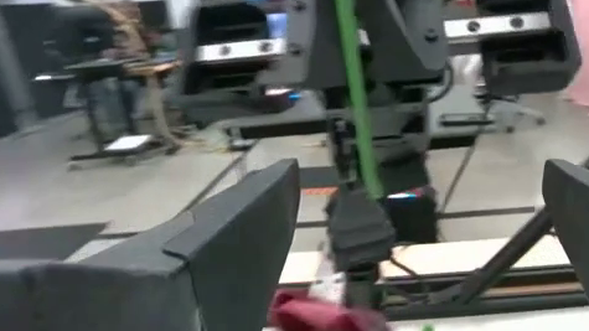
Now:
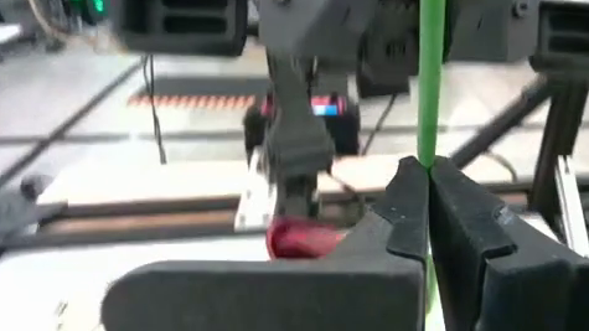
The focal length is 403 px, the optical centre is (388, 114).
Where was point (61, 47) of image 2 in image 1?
[177, 150]
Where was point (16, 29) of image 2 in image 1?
[145, 137]
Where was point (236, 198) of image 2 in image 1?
[306, 285]
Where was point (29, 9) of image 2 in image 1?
[156, 119]
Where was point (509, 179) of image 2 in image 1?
hidden
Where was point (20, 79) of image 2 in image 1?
[145, 179]
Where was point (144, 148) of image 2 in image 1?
hidden
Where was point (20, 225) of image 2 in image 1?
hidden
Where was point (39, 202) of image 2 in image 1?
hidden
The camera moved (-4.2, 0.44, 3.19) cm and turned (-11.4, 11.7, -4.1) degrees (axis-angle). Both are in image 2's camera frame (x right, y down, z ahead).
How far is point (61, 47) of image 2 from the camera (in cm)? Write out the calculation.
Match in image 1: (177, 150)
Lens distortion: small
With the camera's turn undone = (177, 150) rotated by (11.4, -11.7, 4.1) degrees = (56, 48)
Shift in x = 56 - 61 = -5 px, too small to triangulate
Depth by eye ≈ 361.4 cm
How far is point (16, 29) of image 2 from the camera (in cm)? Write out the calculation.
Match in image 1: (145, 137)
Lens distortion: small
With the camera's turn undone = (145, 137) rotated by (11.4, -11.7, 4.1) degrees = (12, 29)
Shift in x = 12 - 16 = -4 px, too small to triangulate
Depth by eye ≈ 349.4 cm
